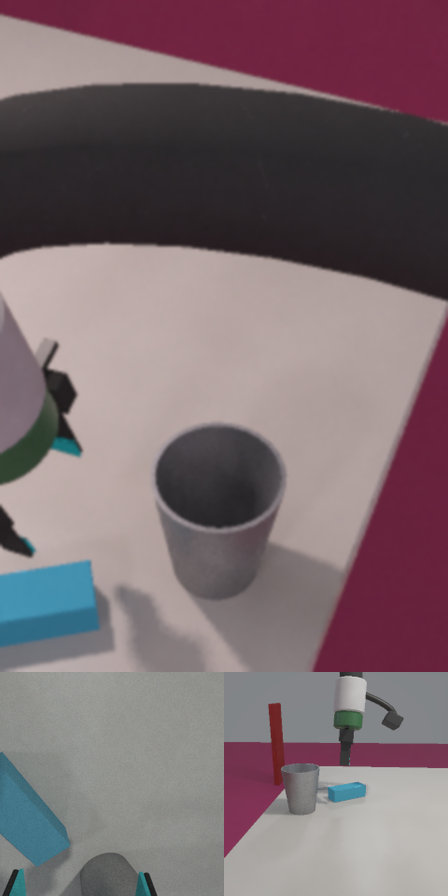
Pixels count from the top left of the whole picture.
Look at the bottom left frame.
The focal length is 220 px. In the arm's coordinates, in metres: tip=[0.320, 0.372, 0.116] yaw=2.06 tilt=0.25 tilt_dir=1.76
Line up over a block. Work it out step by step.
Block: at (14, 809)
Where the gripper would land: (59, 805)
Gap right in the image ≈ -0.035 m
Gap up in the image ≈ 0.017 m
Image right, in the arm's axes = (cos(yaw), sin(yaw)) = (cos(2.06), sin(2.06)) = (-0.470, 0.883)
Image up, in the arm's axes = (-sin(yaw), cos(yaw)) = (-0.883, -0.470)
Move = gap right × image right + gap up × image up = -0.035 × (-0.470, 0.883) + 0.017 × (-0.883, -0.470) = (0.001, -0.039) m
Goal = tip + move = (0.320, 0.372) + (0.001, -0.039) = (0.321, 0.333) m
Distance to move = √(0.001² + (-0.039)²) = 0.039 m
Lined up to begin with (within 0.02 m)? 0.039 ≥ 0.02, so no
